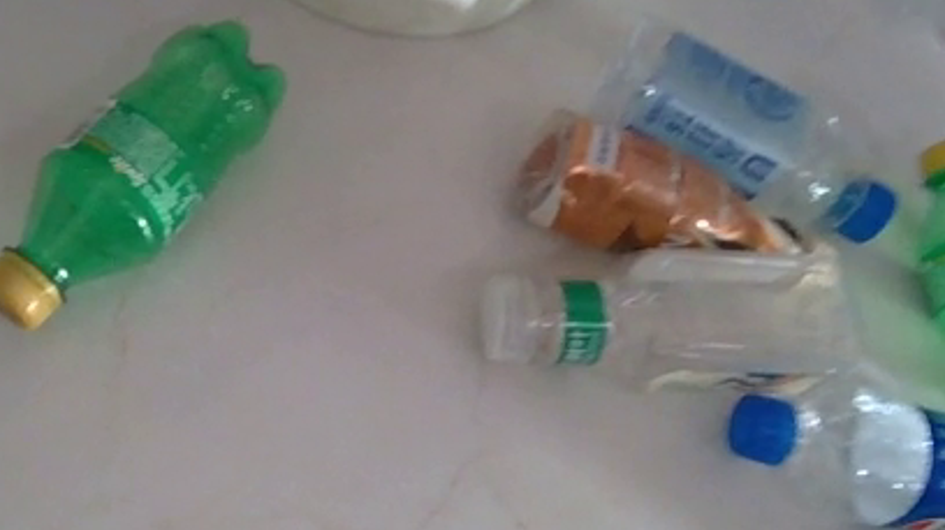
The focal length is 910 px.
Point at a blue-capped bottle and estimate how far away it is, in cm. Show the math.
Pixel: (788, 153)
Endpoints: (616, 64), (894, 212)
Apparent span = √((894 - 616)² + (212 - 64)²) = 315 px
Real span ≈ 16.1 cm
Distance = focal length × real span / apparent span = 910 × 16.1 / 315 = 46.5 cm
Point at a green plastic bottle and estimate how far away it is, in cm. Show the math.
Pixel: (119, 188)
Endpoints: (82, 128), (178, 228)
Apparent span = √((178 - 82)² + (228 - 128)²) = 139 px
Real span ≈ 5.6 cm
Distance = focal length × real span / apparent span = 910 × 5.6 / 139 = 36.7 cm
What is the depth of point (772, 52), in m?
0.55
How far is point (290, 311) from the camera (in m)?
0.42
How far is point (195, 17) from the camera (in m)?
0.47
